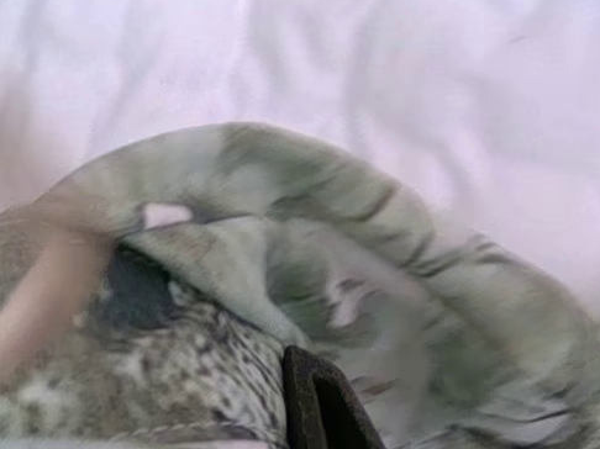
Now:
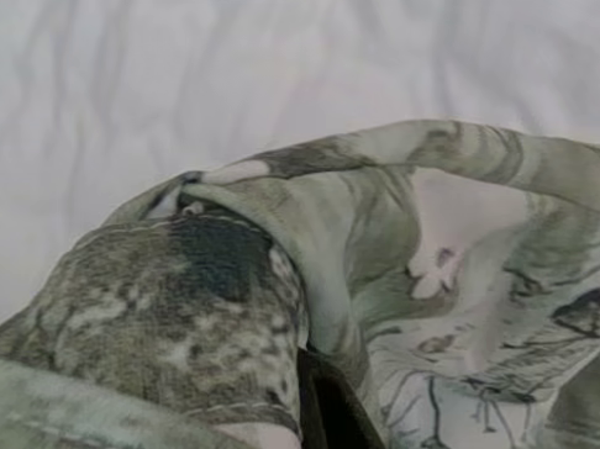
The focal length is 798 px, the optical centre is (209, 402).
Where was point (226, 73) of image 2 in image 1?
[135, 132]
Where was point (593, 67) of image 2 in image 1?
[507, 106]
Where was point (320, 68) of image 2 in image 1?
[231, 122]
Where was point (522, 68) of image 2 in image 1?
[437, 111]
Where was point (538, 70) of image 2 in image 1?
[453, 112]
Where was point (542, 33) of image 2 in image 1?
[454, 77]
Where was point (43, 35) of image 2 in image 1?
out of view
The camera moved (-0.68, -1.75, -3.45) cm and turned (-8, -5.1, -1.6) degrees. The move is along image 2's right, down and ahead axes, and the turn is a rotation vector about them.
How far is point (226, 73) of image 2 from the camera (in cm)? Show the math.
Match in image 1: (135, 132)
Lens distortion: small
With the camera's turn undone = (135, 132) rotated by (8, 5.1, 1.6) degrees = (214, 1)
Shift in y = 1 - 73 = -72 px
Pixels from centre = 1 - 402 = -401 px
Depth = (focal length * move down - pixels from centre * move ahead) / shift = (798 * (-1.75) - (-401) * (-3.45)) / (-72) = (-1396.5 - 1383.45) / (-72) = -2779.95 / (-72) = 38.6 cm
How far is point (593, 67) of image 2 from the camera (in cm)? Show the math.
Match in image 1: (507, 106)
Lens distortion: small
With the camera's turn undone = (507, 106) rotated by (8, 5.1, 1.6) degrees = (625, -33)
Shift in y = -33 - 67 = -100 px
Pixels from centre = -33 - 402 = -435 px
Depth = (focal length * move down - pixels from centre * move ahead) / shift = (798 * (-1.75) - (-435) * (-3.45)) / (-100) = (-1396.5 - 1500.75) / (-100) = -2897.25 / (-100) = 29.0 cm
